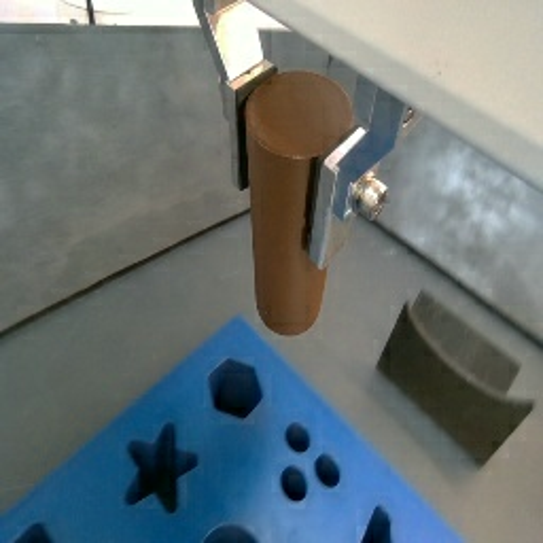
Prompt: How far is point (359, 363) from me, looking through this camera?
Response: Depth: 370 millimeters.

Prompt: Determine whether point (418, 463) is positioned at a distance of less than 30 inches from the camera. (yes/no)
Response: yes

